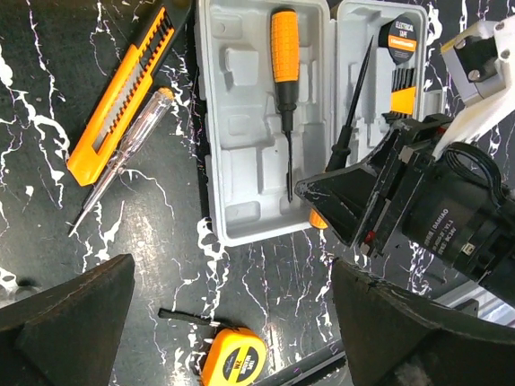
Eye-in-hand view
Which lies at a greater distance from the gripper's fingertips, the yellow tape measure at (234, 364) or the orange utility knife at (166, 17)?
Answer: the yellow tape measure
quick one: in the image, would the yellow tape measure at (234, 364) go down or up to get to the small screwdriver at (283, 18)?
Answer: up
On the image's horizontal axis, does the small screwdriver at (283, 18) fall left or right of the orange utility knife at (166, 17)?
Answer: right
